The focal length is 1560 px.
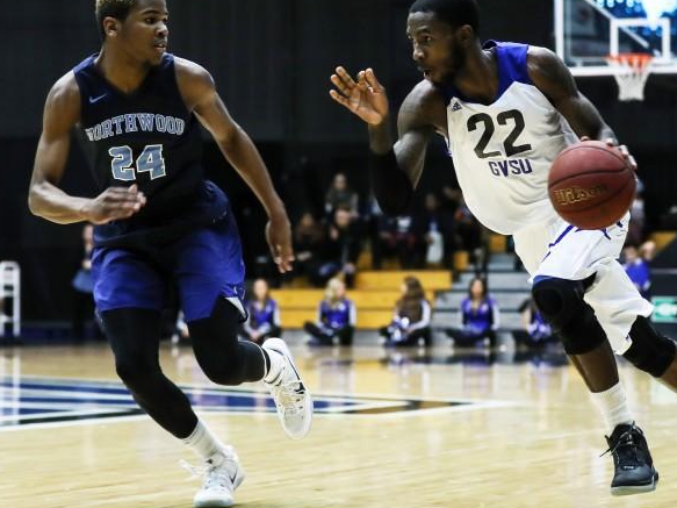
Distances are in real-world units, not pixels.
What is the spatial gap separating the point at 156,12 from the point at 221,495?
1710 mm

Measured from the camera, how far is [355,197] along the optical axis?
2245 centimetres

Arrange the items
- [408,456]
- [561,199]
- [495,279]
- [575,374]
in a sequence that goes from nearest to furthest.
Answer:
[561,199] → [408,456] → [575,374] → [495,279]

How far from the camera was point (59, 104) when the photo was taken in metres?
5.41

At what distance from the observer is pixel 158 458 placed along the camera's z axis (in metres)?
7.18

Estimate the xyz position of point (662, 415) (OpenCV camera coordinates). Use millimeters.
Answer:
(1915, 954, 9223)

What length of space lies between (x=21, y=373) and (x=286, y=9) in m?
11.2

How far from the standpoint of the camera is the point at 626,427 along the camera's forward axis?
5.53m

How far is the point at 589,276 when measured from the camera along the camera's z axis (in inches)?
212

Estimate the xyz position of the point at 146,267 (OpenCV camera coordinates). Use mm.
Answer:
(-683, 50, 5543)

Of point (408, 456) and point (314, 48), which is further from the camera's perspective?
point (314, 48)

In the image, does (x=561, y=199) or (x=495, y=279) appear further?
(x=495, y=279)

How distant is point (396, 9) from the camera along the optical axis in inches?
963

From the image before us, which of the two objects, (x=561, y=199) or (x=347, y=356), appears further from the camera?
(x=347, y=356)

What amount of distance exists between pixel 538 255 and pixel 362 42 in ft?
62.7

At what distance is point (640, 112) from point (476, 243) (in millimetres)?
4065

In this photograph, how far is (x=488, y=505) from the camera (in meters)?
5.54

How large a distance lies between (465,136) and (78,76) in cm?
140

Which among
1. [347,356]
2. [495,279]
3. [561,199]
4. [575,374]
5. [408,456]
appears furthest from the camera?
[495,279]

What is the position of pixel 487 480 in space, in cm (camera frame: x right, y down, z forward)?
(60, 91, 626)

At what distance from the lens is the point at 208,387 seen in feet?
40.0

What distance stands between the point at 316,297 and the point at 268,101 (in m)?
3.99

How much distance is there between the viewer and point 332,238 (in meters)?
21.6
